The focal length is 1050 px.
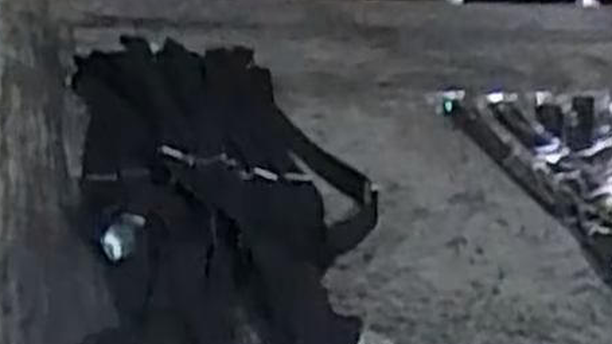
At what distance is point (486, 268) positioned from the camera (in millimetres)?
914

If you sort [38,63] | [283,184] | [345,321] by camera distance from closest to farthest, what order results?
[345,321] → [283,184] → [38,63]

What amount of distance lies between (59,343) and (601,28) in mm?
1168

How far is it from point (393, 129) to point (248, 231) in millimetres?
400

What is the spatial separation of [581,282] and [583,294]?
1.6cm

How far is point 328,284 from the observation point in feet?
2.814

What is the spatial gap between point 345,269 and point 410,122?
1.271 ft

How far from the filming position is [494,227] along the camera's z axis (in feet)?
3.302

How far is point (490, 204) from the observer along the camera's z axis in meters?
1.050

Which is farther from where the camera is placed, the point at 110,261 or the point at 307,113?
the point at 307,113

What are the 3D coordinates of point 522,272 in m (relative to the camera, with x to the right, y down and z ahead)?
(0.190, 0.088, 0.919)

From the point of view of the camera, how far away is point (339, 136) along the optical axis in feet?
3.766

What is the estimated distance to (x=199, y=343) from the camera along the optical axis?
0.757m

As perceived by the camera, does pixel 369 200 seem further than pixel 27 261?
Yes

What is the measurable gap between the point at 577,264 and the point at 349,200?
0.217 m

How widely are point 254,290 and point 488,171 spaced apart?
1.161 ft

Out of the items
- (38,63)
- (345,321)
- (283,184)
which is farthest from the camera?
(38,63)

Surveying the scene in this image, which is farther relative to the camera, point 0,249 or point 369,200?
point 369,200

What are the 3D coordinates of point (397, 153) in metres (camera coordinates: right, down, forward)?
(0.099, -0.020, 1.139)

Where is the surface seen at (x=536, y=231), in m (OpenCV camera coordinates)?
(0.220, 0.057, 0.997)

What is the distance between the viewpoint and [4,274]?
0.841 m

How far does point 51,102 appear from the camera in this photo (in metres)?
1.110

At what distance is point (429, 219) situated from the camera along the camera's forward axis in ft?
3.312
